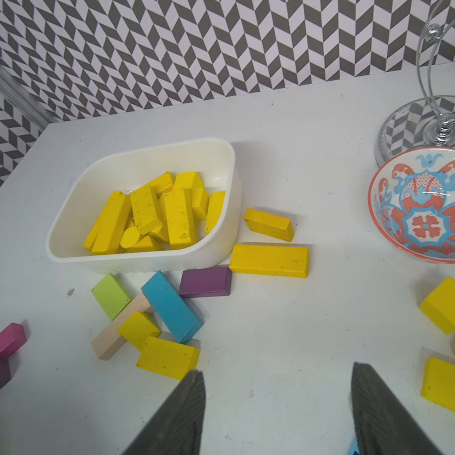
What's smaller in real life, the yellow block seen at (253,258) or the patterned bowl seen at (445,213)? yellow block
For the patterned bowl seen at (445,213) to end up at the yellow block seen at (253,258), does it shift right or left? left
